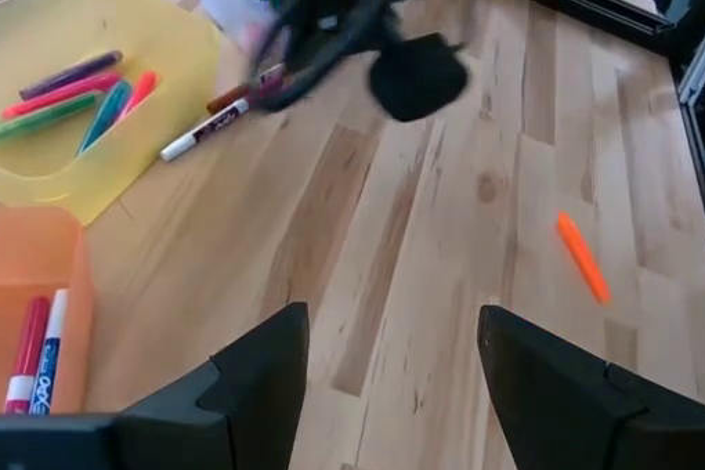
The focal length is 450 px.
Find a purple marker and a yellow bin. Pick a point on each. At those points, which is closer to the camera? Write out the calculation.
Purple marker: pixel (102, 61), depth ≈ 36.2 cm
Yellow bin: pixel (32, 36), depth ≈ 32.8 cm
Comparison: 32.8 < 36.2
Closer: yellow bin
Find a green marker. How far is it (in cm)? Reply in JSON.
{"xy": [50, 115], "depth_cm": 32.7}
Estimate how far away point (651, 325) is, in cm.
38.0
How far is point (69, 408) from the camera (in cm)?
22.6
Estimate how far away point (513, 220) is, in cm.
40.2
